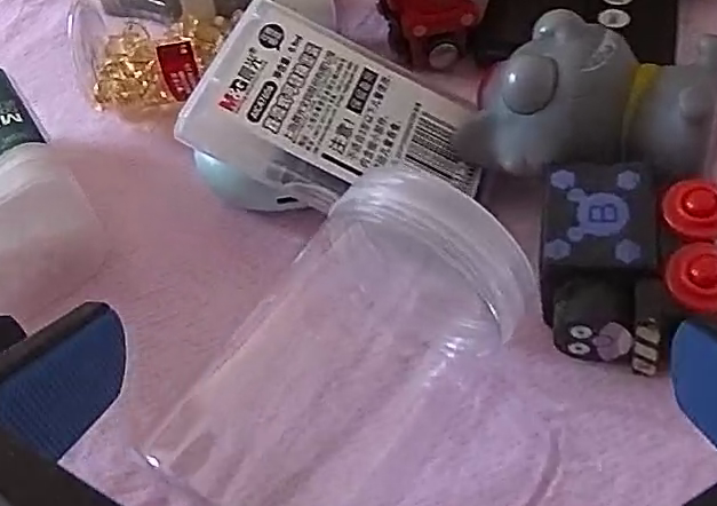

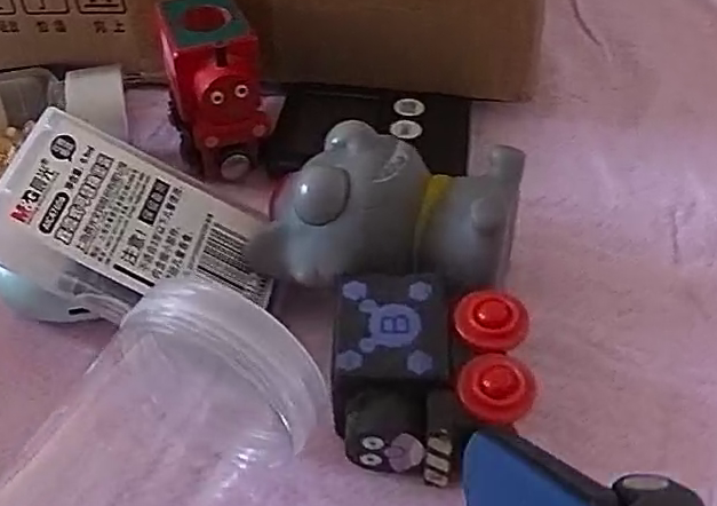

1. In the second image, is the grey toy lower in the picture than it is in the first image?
yes
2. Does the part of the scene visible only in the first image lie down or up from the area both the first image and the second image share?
down
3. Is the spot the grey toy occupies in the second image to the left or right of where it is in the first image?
left
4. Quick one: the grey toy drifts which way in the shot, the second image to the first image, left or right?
right
